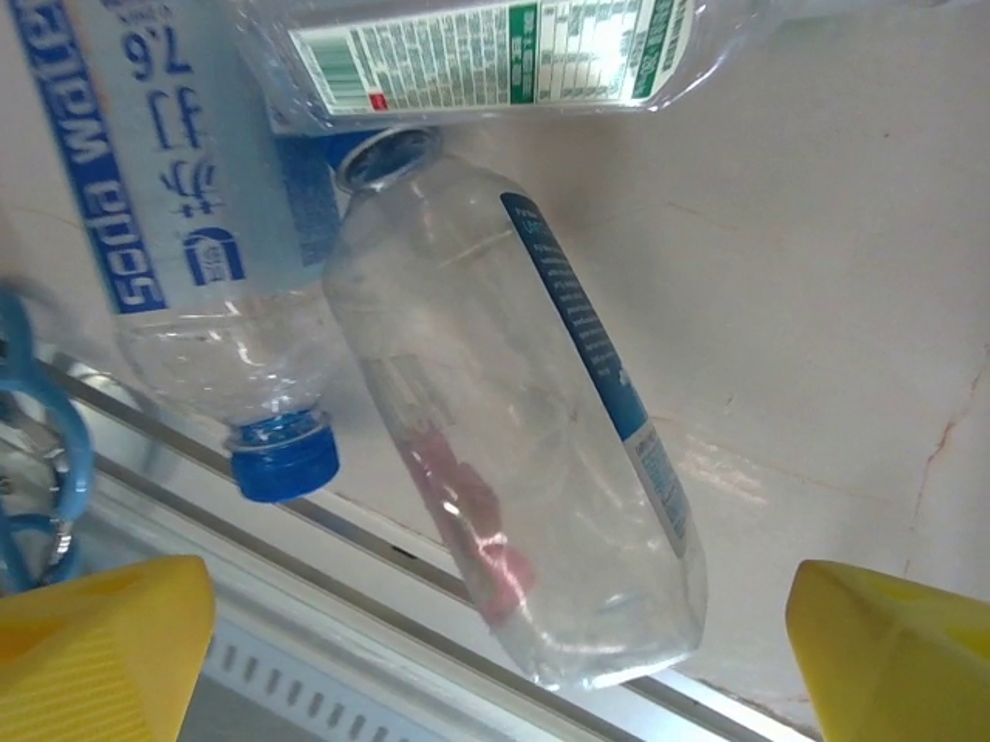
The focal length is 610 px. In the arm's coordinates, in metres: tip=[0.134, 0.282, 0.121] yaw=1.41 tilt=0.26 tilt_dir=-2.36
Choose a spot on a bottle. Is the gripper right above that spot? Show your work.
Bottle: at (520, 428)
Where the gripper would land: (544, 457)
Error right in the image ~ -0.006 m
Error up in the image ~ 0.006 m
Image right, in the arm's axes = (cos(yaw), sin(yaw)) = (cos(1.41), sin(1.41)) = (0.160, 0.987)
Image up, in the arm's axes = (-sin(yaw), cos(yaw)) = (-0.987, 0.160)
Move = error right * image right + error up * image up = -0.006 * (0.160, 0.987) + 0.006 * (-0.987, 0.160) = (-0.007, -0.005) m
New position = tip + move = (0.134, 0.282) + (-0.007, -0.005) = (0.127, 0.277) m
Distance to move = sqrt((-0.007)**2 + (-0.005)**2) = 0.009 m
Lined up (within 0.02 m)? 0.009 < 0.02, so yes
